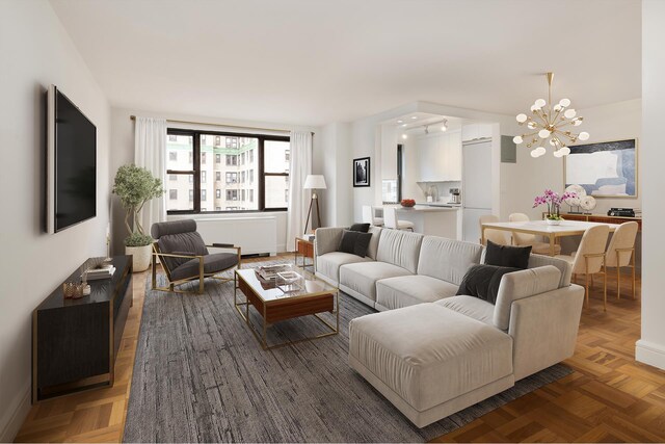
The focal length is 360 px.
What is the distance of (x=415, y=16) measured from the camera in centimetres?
289

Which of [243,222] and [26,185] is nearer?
[26,185]

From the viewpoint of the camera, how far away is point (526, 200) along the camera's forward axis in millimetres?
6805

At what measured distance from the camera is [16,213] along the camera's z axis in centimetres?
200

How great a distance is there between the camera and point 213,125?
645cm

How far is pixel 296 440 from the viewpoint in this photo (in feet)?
5.93

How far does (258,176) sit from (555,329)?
5876 millimetres

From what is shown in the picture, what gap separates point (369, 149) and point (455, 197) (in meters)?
2.45

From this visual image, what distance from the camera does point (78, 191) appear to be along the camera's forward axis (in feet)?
10.1

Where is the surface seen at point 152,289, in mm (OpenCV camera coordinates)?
(-2268, 850, 4508)

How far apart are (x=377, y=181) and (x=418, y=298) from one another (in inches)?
153

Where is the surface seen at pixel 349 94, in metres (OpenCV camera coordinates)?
(0.24, -1.81, 5.08)

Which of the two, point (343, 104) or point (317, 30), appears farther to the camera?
point (343, 104)

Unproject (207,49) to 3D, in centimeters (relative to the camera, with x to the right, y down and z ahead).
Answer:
(-123, -169, 352)

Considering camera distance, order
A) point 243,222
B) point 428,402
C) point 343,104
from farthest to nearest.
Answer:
point 243,222 → point 343,104 → point 428,402

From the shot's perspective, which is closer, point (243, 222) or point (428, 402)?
point (428, 402)

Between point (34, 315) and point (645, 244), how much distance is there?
13.6 feet

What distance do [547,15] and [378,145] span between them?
12.4 feet

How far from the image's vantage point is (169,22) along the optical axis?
2.97 meters

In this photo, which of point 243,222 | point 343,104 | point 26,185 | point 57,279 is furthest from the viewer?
point 243,222

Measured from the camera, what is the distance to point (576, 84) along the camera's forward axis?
4703mm

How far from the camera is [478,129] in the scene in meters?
7.07

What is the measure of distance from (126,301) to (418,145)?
7132 mm
